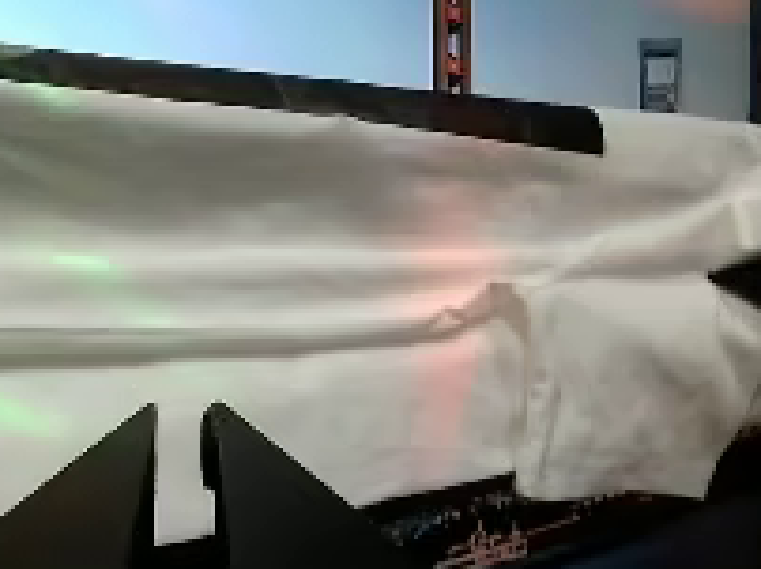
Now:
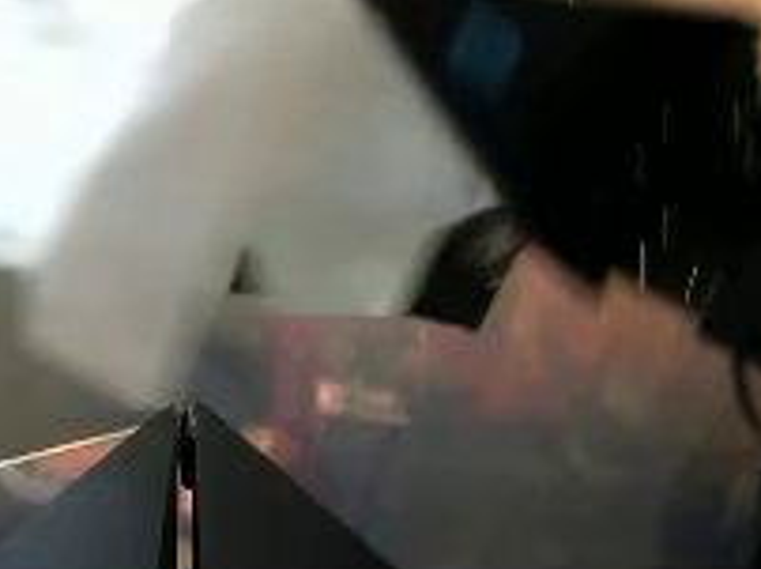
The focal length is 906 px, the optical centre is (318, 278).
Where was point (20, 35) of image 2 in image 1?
out of view
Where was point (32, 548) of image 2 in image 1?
on the gripper
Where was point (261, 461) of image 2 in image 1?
on the gripper
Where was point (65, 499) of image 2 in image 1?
on the gripper
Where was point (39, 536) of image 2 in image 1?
on the gripper
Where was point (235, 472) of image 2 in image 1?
on the gripper
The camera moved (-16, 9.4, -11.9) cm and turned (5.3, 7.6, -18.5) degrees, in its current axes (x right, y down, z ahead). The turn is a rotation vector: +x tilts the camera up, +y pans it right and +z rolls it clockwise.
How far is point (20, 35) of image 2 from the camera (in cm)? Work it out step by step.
In image 1: out of view, so can't triangulate
Depth by eye ~ 28.4 cm
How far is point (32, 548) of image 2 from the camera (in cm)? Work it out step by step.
In image 1: it moves with the camera, so can't triangulate
Depth by eye ~ 10.4 cm
